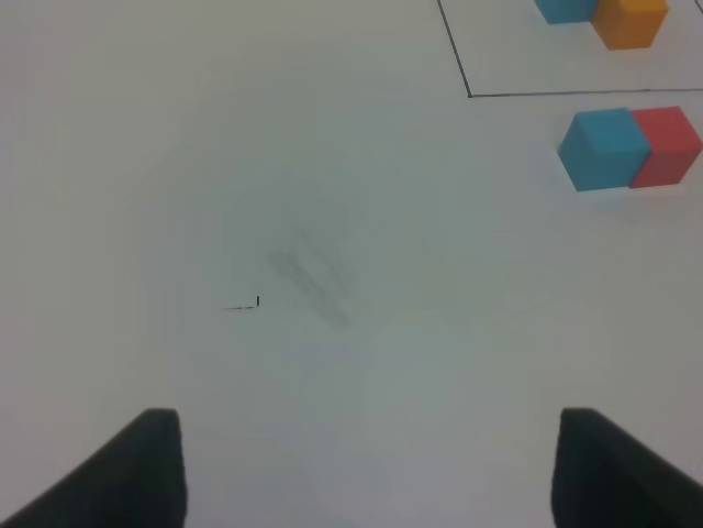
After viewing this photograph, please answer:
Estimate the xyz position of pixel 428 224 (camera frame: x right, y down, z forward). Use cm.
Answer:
(5.1, -2.3, 43.2)

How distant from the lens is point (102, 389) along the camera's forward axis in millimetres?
356

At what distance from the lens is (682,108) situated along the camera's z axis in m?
0.512

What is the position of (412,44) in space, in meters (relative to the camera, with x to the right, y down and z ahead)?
(0.050, -0.173, 0.538)

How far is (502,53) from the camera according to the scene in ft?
1.762

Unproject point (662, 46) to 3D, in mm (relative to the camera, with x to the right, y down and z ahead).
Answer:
(257, -175, 554)

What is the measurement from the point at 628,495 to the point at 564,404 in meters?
0.285

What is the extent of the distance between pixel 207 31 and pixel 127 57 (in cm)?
6.6

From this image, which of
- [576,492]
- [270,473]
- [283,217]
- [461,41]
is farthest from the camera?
[461,41]

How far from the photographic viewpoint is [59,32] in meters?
0.522

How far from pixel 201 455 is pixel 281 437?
0.041 metres

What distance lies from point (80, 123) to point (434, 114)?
0.821 feet

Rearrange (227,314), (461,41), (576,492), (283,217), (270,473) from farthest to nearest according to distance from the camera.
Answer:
(461,41) > (283,217) > (227,314) > (270,473) > (576,492)

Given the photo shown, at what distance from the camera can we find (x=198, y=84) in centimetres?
49.7

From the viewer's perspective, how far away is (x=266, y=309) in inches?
15.35

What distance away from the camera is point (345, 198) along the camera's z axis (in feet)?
1.448

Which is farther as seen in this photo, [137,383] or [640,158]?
[640,158]

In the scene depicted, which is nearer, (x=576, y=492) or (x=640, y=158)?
(x=576, y=492)

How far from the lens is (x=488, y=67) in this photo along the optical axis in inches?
20.70

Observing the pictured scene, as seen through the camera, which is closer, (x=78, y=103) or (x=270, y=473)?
(x=270, y=473)

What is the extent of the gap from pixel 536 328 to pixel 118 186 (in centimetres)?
27.8

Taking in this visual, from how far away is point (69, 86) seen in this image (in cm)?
48.8

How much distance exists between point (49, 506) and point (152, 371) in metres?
0.288
